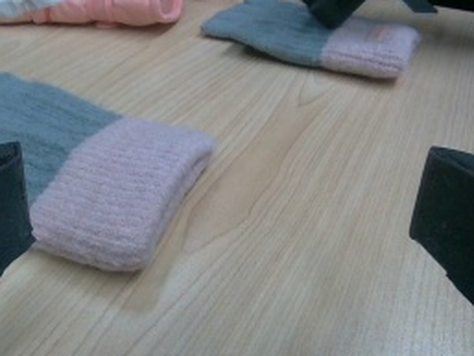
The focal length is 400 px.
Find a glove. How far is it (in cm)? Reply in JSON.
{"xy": [366, 48], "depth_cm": 26.8}
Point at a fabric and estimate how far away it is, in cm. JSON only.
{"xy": [115, 166], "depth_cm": 16.8}
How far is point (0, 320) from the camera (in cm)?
13.5
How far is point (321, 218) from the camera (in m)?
0.17
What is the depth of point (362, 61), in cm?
26.4
